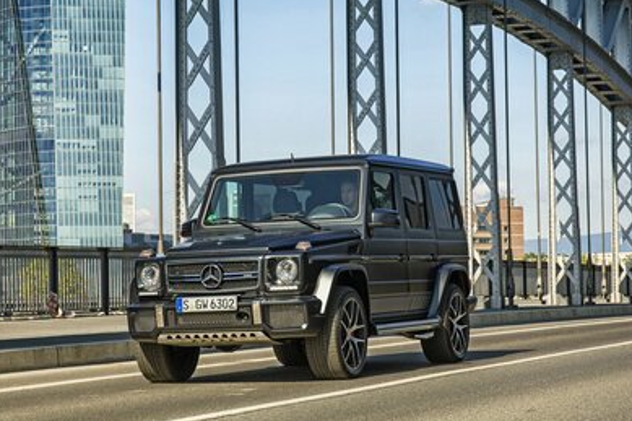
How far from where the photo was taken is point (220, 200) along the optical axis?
14319 millimetres

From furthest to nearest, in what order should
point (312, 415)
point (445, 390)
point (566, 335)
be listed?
1. point (566, 335)
2. point (445, 390)
3. point (312, 415)

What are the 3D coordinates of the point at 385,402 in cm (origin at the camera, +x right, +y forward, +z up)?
(52, 1085, -144)

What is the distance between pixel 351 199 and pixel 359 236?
1.60ft

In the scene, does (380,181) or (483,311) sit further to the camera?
(483,311)

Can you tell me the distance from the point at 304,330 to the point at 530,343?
806 cm

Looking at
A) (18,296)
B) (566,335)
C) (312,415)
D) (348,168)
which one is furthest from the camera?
(18,296)

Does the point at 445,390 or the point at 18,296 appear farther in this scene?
the point at 18,296

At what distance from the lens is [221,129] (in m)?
25.7

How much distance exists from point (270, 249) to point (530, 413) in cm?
347

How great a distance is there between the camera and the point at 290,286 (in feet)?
41.2

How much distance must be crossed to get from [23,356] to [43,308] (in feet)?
51.4

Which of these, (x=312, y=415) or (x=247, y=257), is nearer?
(x=312, y=415)

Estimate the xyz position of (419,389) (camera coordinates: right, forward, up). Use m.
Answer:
(0.86, 12.01, -1.48)

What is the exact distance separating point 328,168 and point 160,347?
2.46m

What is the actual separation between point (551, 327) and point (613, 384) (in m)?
15.3

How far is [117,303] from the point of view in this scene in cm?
3501

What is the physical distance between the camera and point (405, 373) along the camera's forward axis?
14.1 m

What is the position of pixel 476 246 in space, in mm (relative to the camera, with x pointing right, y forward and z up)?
(4141, 37291, -920)

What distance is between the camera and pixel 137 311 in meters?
13.0

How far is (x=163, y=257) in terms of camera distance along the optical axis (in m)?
13.1

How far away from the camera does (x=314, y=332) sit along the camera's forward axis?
12.6 m

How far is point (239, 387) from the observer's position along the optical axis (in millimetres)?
12558
